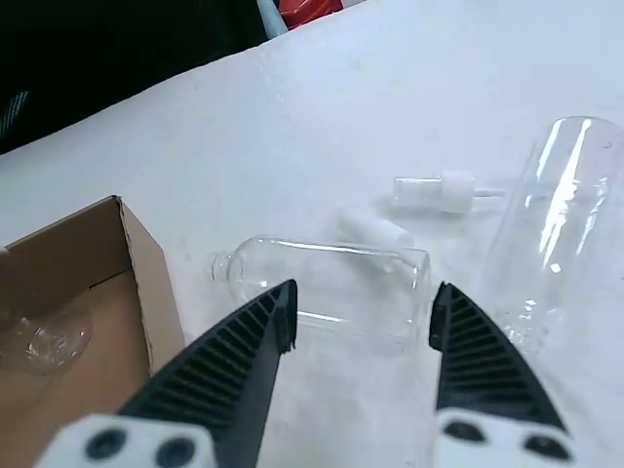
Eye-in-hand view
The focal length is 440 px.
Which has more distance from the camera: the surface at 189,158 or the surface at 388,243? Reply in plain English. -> When the surface at 388,243 and the surface at 189,158 are compared by camera distance, the farther is the surface at 189,158.
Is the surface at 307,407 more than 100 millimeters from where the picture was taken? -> Yes
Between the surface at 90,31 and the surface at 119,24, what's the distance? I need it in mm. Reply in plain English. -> Measured in 3D, the distance from the surface at 90,31 to the surface at 119,24 is 34 millimeters.
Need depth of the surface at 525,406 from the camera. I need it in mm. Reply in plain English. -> Looking through the camera, the surface at 525,406 is about 83 millimeters away.
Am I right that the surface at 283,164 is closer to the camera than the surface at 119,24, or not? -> Yes
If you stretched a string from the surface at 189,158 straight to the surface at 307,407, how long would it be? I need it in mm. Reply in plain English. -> The segment joining the surface at 189,158 and the surface at 307,407 has a length of 222 millimeters.
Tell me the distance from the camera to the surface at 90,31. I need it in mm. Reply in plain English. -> The image puts the surface at 90,31 at a depth of 512 millimeters.
